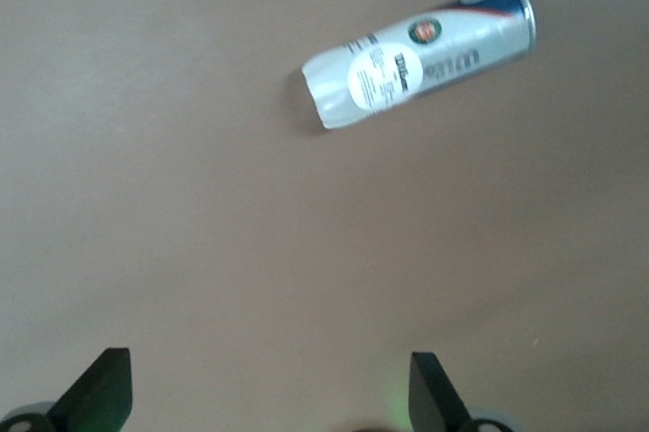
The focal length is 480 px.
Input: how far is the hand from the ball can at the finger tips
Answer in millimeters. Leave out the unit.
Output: 352
